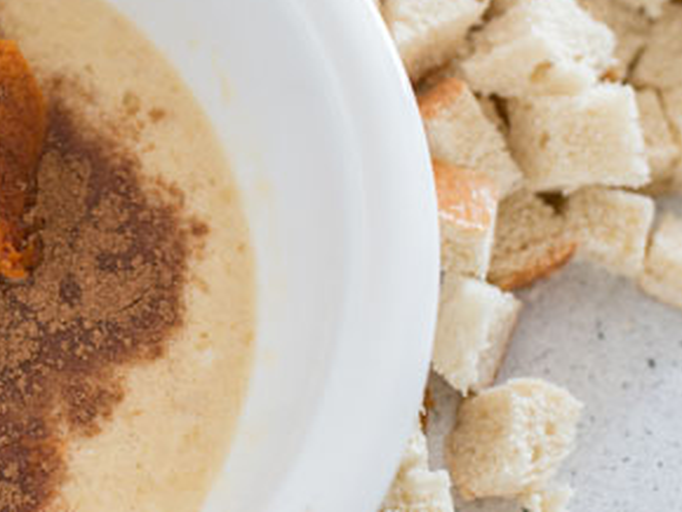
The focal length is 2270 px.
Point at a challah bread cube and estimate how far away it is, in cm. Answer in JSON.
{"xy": [539, 48], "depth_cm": 45.6}
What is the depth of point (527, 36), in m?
0.458
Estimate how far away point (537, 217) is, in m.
0.464
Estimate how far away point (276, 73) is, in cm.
41.6
